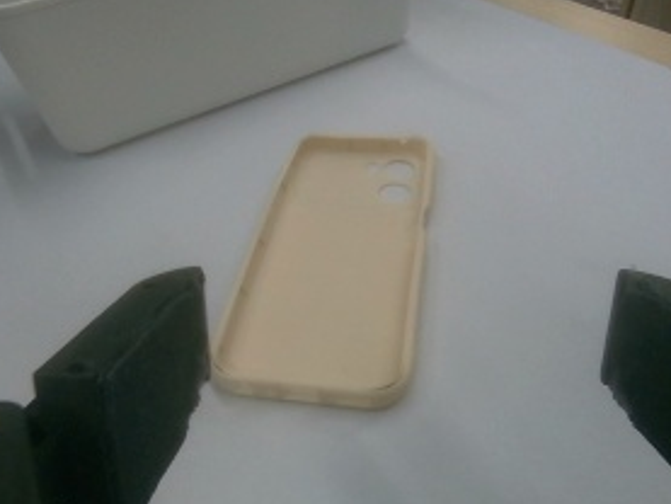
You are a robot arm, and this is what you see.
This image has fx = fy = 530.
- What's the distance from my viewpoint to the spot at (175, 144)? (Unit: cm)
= 33.8
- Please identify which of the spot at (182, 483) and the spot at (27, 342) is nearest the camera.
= spot at (182, 483)
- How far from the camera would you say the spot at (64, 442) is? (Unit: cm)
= 6.5
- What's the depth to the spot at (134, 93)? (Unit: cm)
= 32.3
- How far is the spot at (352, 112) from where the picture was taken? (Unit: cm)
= 34.5
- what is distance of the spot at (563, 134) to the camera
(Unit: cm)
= 31.1
